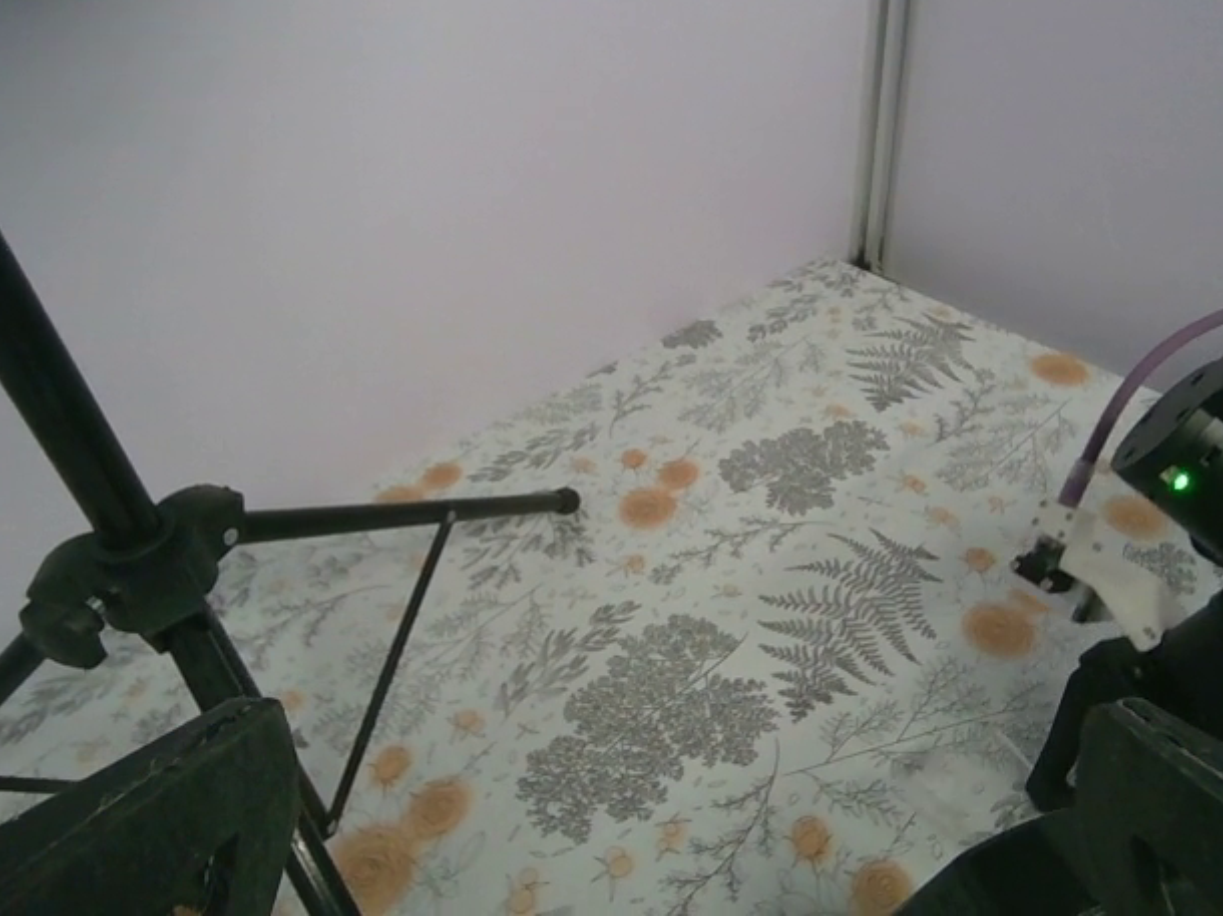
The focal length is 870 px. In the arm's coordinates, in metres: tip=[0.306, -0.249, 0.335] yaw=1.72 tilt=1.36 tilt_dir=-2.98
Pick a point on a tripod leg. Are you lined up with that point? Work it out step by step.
Tripod leg: at (15, 664)
Going straight down, the gripper lands: below the picture
Error right in the picture ≈ -0.247 m
Error up in the picture ≈ 0.137 m
Picture right, in the arm's axes = (cos(yaw), sin(yaw)) = (cos(1.72), sin(1.72)) = (-0.149, 0.989)
Picture up, in the arm's axes = (-sin(yaw), cos(yaw)) = (-0.989, -0.149)
Move = error right · picture right + error up · picture up = -0.247 · (-0.149, 0.989) + 0.137 · (-0.989, -0.149) = (-0.099, -0.265) m
Goal = tip + move = (0.306, -0.249) + (-0.099, -0.265) = (0.207, -0.514) m
Distance to move = √((-0.099)² + (-0.265)²) = 0.283 m
Lined up (within 0.02 m)? 0.283 ≥ 0.02, so no
